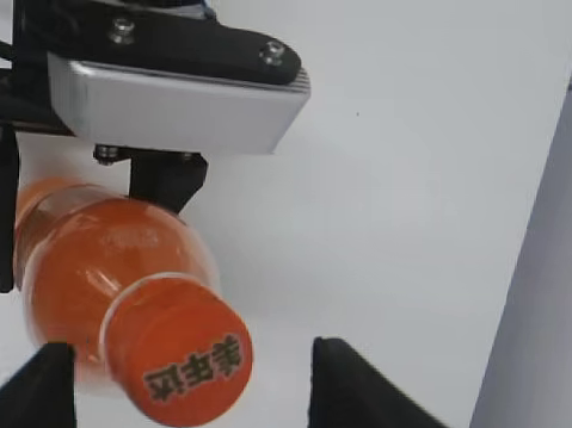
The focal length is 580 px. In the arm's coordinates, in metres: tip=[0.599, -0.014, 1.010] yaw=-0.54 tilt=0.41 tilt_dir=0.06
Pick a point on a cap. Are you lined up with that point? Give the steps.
Cap: pixel (179, 363)
Where the gripper would land: (196, 385)
Gap right in the picture ≈ -0.003 m
Gap up in the picture ≈ 0.005 m
Picture right, in the arm's axes = (cos(yaw), sin(yaw)) = (cos(-0.54), sin(-0.54)) = (0.858, -0.514)
Picture up, in the arm's axes = (-sin(yaw), cos(yaw)) = (0.514, 0.858)
Move = gap right * picture right + gap up * picture up = -0.003 * (0.858, -0.514) + 0.005 * (0.514, 0.858) = (0.000, 0.006) m
New position = tip + move = (0.599, -0.014) + (0.000, 0.006) = (0.599, -0.008) m
Length of the move = sqrt(0.000^2 + 0.006^2) = 0.006 m
Lined up (within 0.02 m)? 0.006 < 0.02, so yes
